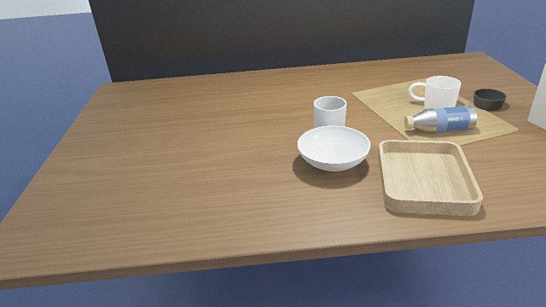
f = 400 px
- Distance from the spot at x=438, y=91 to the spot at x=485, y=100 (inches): 5.1
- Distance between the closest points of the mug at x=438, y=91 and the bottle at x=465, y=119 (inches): 2.0
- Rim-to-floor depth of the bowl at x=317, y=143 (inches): 1.9
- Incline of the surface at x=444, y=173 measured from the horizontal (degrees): 0
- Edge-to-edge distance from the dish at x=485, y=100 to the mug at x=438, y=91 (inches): 1.9
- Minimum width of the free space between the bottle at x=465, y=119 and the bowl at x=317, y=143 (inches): 5.2
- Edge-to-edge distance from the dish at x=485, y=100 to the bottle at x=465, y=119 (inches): 3.7
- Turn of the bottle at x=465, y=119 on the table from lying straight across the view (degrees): 3
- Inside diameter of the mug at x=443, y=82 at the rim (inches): 3.1
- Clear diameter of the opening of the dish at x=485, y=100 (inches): 2.8
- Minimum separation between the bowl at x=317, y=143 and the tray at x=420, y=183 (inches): 1.0
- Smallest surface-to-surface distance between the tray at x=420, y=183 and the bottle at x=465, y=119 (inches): 2.3
